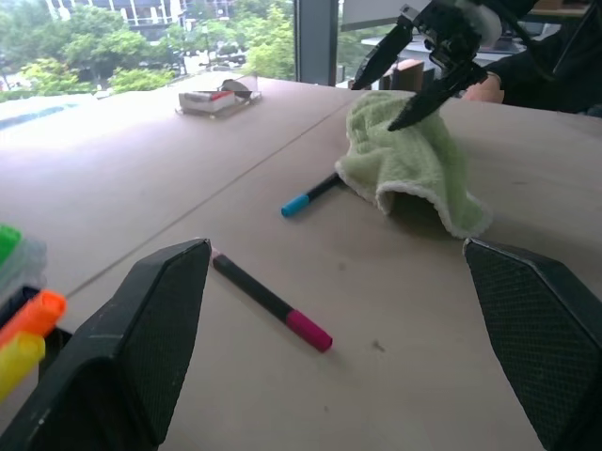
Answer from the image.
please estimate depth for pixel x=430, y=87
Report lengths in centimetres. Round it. 32 centimetres
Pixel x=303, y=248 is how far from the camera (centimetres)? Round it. 29 centimetres
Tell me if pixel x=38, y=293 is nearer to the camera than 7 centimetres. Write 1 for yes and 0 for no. 0
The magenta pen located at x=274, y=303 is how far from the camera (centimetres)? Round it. 24 centimetres
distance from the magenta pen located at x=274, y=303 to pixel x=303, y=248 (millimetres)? 68 millimetres
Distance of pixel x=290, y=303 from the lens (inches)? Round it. 10 inches
